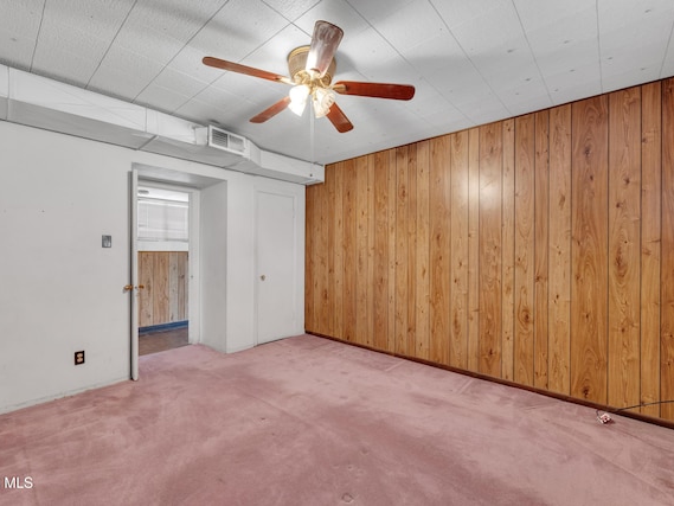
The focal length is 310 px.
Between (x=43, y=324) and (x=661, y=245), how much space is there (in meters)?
4.84

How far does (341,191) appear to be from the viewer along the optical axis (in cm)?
437

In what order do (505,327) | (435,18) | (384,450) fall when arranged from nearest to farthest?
1. (435,18)
2. (384,450)
3. (505,327)

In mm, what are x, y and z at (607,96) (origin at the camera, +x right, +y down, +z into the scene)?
(2125, -1232, 2533)

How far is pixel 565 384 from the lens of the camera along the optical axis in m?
2.72

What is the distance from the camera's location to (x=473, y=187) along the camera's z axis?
127 inches

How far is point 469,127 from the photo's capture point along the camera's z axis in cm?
320

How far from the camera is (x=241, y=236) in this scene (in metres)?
4.04

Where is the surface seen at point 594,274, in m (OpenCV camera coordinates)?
(2.08, 0.17, 2.60)

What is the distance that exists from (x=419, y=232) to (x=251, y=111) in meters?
2.15

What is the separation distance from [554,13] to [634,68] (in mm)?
991

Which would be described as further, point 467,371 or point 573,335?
point 467,371

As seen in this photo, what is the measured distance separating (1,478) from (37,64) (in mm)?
2554

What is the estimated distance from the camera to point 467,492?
5.53 feet

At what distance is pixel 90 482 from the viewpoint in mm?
1676

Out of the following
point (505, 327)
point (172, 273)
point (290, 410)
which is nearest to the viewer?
point (290, 410)

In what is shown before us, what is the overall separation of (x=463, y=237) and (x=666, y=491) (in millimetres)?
2165

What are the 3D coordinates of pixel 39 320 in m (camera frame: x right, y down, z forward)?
(-2.45, 0.56, 2.53)

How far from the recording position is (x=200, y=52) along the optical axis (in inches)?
77.4

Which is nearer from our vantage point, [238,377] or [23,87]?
[23,87]

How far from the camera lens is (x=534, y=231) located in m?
2.88

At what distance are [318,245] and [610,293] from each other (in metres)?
3.30

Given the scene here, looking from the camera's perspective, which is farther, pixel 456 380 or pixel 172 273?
pixel 172 273
